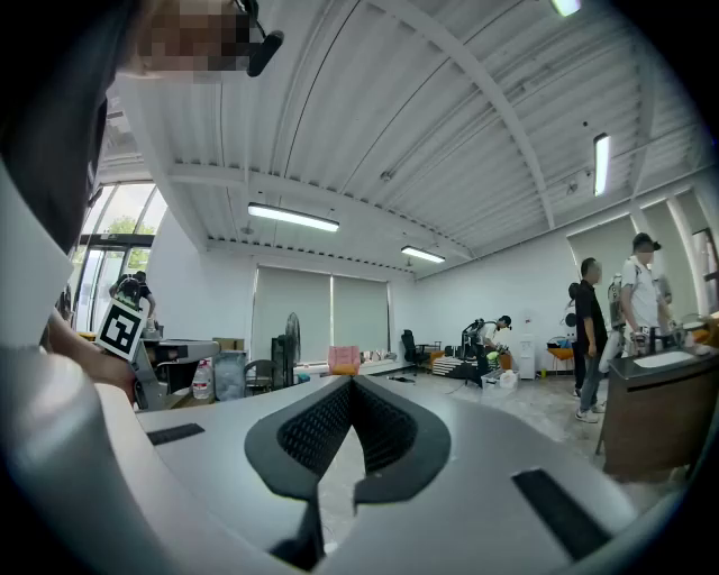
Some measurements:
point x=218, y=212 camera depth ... 201.7 centimeters
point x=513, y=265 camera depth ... 274.1 centimeters
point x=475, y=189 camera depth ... 174.7 centimeters
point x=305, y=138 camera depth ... 119.5 centimeters
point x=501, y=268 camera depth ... 297.0 centimeters
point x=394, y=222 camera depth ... 237.3 centimeters
